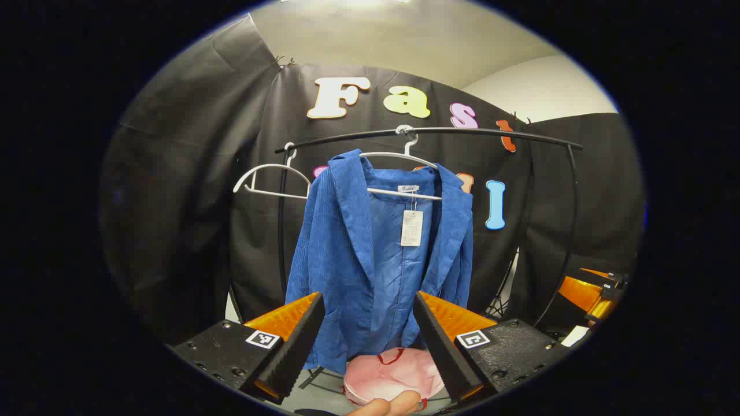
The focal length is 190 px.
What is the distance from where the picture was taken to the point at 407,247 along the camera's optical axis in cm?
41.1

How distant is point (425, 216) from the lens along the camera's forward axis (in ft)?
1.33

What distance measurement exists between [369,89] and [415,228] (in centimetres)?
75.6

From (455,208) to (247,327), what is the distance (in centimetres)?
39.1

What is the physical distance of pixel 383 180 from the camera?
386 millimetres

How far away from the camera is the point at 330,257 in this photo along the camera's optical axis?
31.0cm

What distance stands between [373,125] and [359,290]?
2.237 feet

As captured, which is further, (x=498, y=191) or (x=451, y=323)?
(x=498, y=191)

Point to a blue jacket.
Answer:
(375, 254)

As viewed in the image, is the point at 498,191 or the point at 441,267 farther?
the point at 498,191

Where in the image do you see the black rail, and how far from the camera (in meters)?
[462,132], 0.344 meters

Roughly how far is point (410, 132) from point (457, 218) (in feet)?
0.78

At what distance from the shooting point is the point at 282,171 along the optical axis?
49.6 cm

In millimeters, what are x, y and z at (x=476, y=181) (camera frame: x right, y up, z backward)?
(504, 156, -762)

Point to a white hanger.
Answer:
(406, 155)

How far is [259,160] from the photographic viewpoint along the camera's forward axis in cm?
60.7

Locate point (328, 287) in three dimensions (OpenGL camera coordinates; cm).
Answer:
(-7.5, -15.7, -30.2)

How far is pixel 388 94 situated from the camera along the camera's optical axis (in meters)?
0.71

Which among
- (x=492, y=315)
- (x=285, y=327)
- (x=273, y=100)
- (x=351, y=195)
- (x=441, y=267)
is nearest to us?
(x=285, y=327)

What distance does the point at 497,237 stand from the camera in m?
0.79
